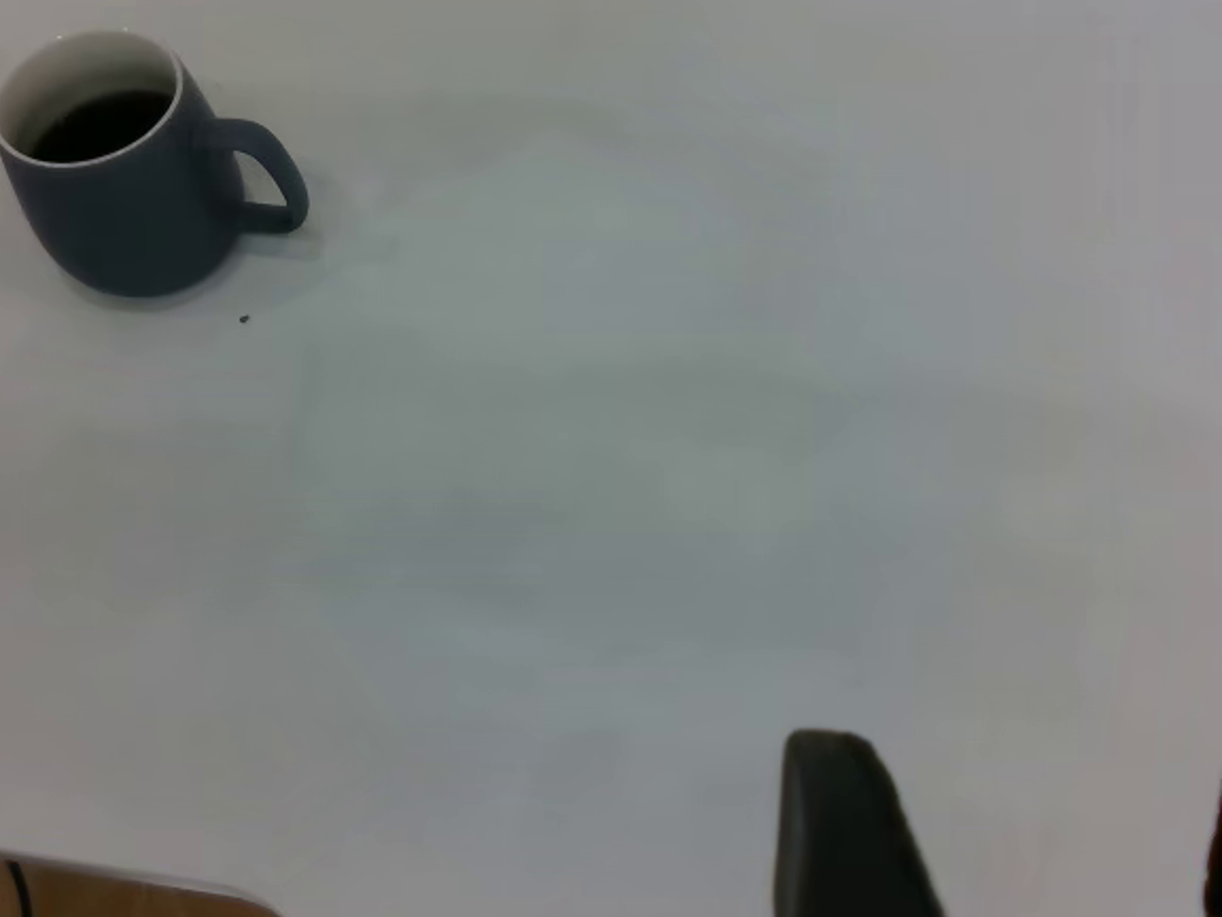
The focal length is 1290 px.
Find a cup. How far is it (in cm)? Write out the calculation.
Pixel: (128, 202)
Endpoints: (26, 218), (213, 114)
Apparent size = √((213 − 26)² + (218 − 114)²) = 214 px
Physical size ≈ 9.4 cm
Depth = focal length × physical size ÷ apparent size = 1290 × 9.4 ÷ 214 = 56.7 cm
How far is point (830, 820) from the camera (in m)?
0.103
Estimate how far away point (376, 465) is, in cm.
55.6
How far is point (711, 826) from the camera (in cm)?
47.4
